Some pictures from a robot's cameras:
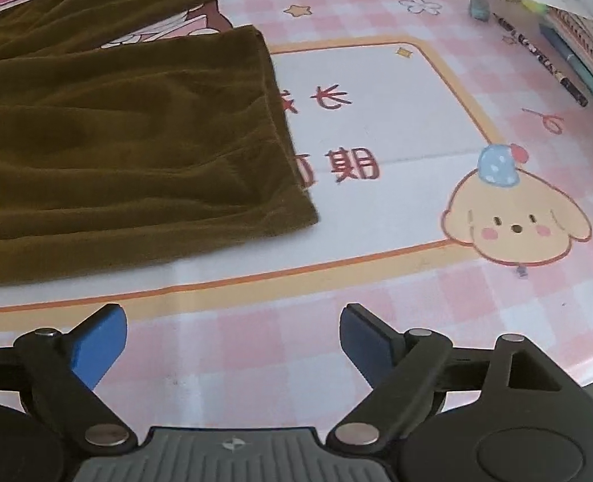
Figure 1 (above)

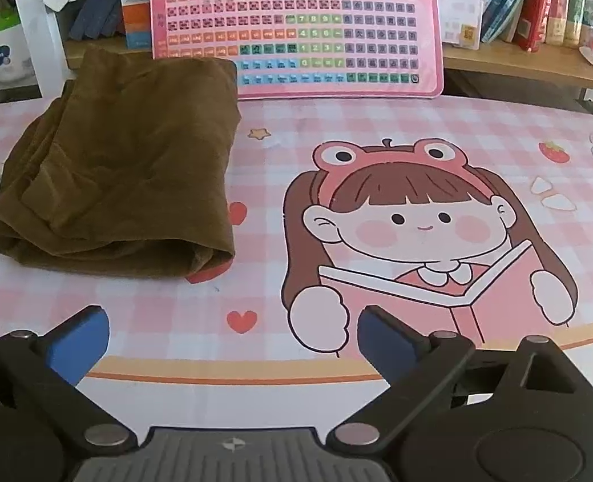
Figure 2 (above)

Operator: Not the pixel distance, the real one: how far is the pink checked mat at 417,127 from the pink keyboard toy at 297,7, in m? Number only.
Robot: 0.173
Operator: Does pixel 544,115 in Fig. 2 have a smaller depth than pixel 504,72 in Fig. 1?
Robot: no
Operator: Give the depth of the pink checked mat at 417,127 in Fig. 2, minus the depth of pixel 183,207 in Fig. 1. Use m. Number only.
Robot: 0.183
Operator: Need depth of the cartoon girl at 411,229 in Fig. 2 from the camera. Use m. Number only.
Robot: 0.292
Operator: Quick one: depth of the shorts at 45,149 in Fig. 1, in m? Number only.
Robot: 0.241
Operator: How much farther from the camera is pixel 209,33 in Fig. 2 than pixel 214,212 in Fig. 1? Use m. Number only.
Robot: 0.176
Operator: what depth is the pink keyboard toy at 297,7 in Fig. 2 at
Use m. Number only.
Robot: 0.393
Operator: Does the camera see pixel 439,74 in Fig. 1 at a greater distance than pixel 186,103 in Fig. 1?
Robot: yes
